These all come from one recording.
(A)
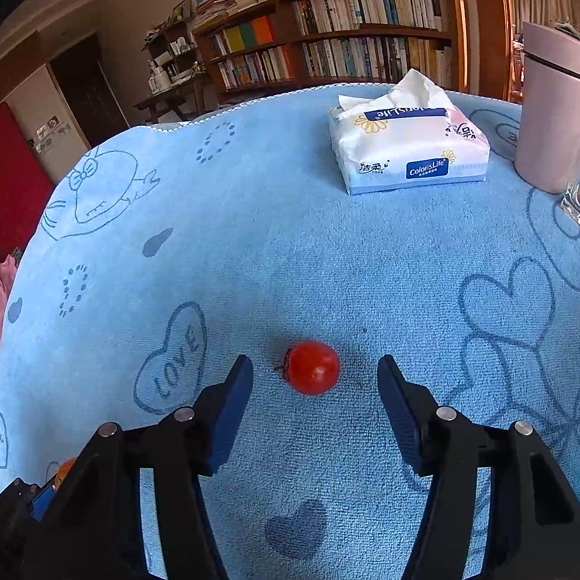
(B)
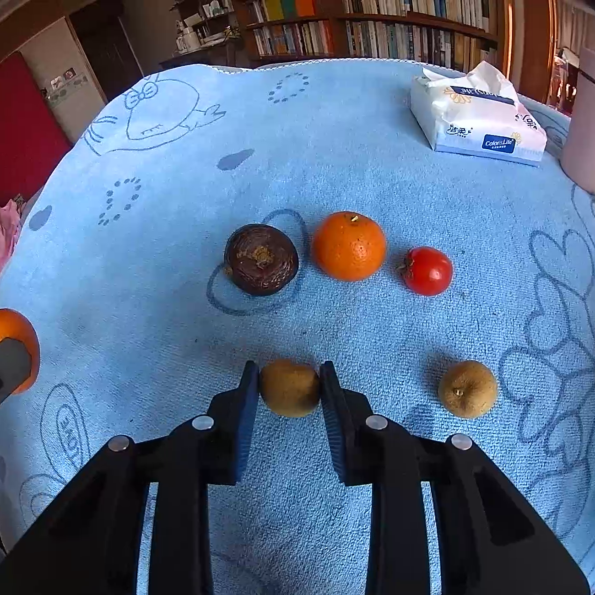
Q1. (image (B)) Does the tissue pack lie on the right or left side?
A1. Right.

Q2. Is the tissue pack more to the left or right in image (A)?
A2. Right.

